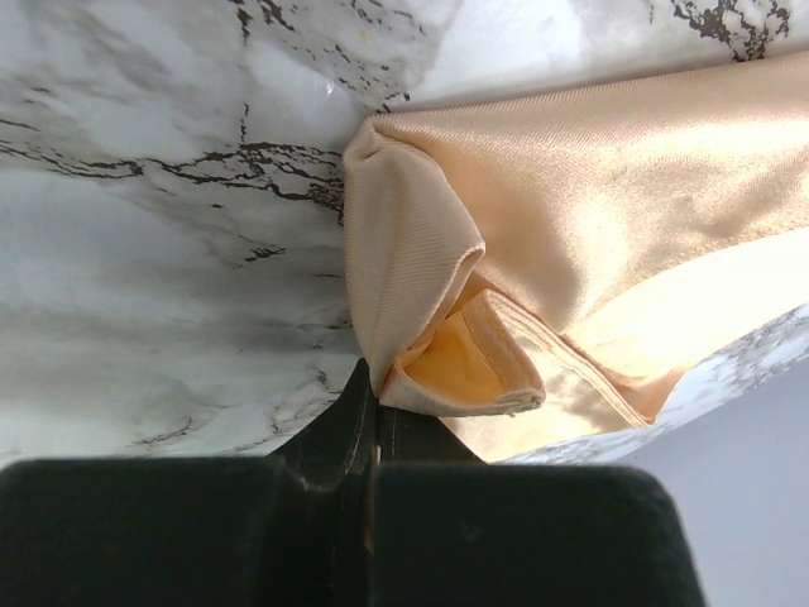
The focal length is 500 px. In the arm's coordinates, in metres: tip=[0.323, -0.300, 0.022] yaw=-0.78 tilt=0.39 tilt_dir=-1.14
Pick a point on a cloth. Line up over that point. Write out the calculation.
Cloth: pixel (554, 249)
Going straight down, the gripper lands at: (377, 349)
Gap right in the picture ≈ 0.047 m
Gap up in the picture ≈ 0.038 m
Picture right, in the arm's axes = (cos(yaw), sin(yaw)) = (cos(-0.78), sin(-0.78)) = (0.711, -0.703)
Picture up, in the arm's axes = (-sin(yaw), cos(yaw)) = (0.703, 0.711)
Move = gap right * picture right + gap up * picture up = 0.047 * (0.711, -0.703) + 0.038 * (0.703, 0.711) = (0.060, -0.006) m
New position = tip + move = (0.323, -0.300) + (0.060, -0.006) = (0.383, -0.306) m
Distance to move = sqrt(0.060^2 + (-0.006)^2) = 0.060 m
Lined up to begin with (within 0.02 m)? 0.060 >= 0.02, so no
